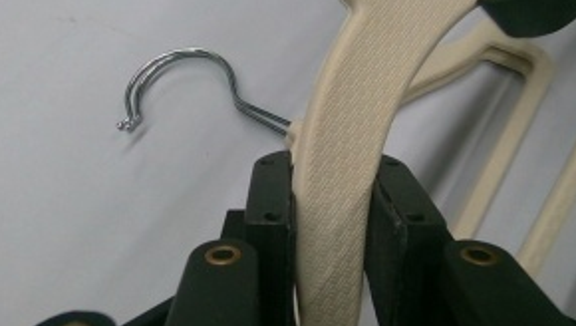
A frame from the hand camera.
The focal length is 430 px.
Please tell me whether the surface at (x=251, y=40) or the surface at (x=328, y=321) is farther from the camera. Answer in a sentence.
I think the surface at (x=251, y=40).

Estimate the distance between the camera and the surface at (x=310, y=213). Roughly is fine. Tell me briefly.
Around 80 millimetres.

Estimate the true distance between the surface at (x=251, y=40) and the surface at (x=310, y=213). Roughly is fine. Tell me briefly.
139 millimetres or so.

Tell me how far it is between the surface at (x=465, y=247) and the surface at (x=340, y=317). Roughly is fine. Tell me briefly.
Looks like 28 millimetres.

farther from camera: the surface at (x=465, y=247) or the surface at (x=2, y=74)? Answer in a sentence.
The surface at (x=2, y=74) is more distant.

